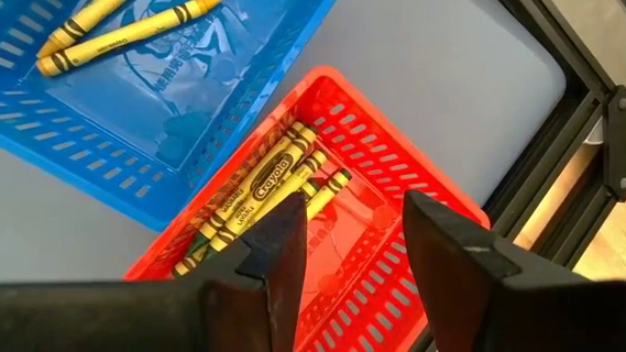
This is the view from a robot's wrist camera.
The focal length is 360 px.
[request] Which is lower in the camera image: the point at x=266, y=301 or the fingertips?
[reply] The point at x=266, y=301
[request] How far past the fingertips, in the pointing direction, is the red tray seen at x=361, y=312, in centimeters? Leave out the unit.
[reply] 5.3
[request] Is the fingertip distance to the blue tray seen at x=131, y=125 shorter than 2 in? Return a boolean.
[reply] False
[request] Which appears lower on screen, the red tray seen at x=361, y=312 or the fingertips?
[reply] The red tray seen at x=361, y=312
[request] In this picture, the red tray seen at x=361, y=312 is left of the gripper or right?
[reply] right
